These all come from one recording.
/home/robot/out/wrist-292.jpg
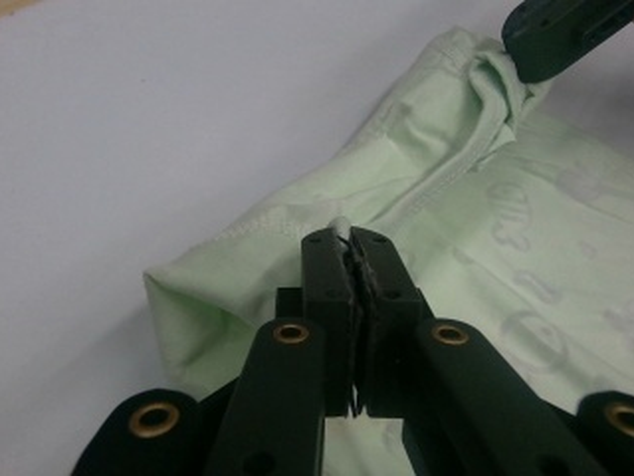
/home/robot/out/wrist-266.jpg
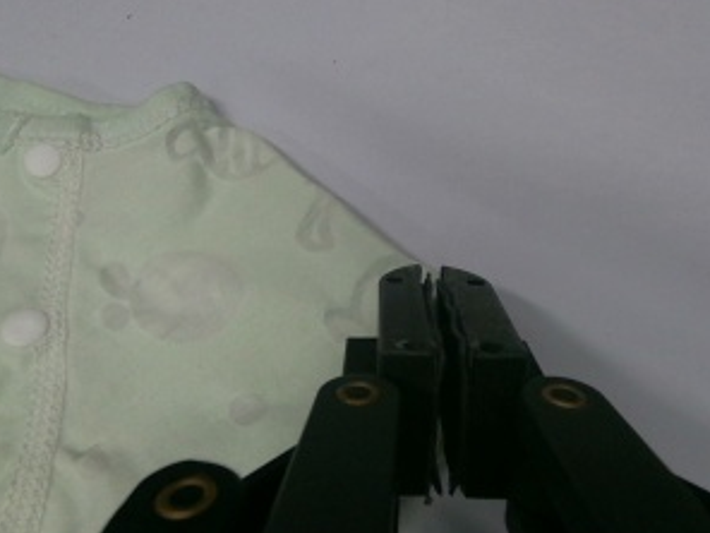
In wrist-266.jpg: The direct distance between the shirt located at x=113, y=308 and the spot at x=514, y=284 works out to 9.0 cm.
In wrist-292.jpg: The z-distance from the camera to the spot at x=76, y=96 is 20.7 cm.
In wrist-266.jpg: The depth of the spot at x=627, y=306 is 10.9 cm.
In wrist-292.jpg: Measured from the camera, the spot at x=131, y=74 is 22.0 cm away.
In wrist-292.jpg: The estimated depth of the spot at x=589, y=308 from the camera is 16.2 cm.
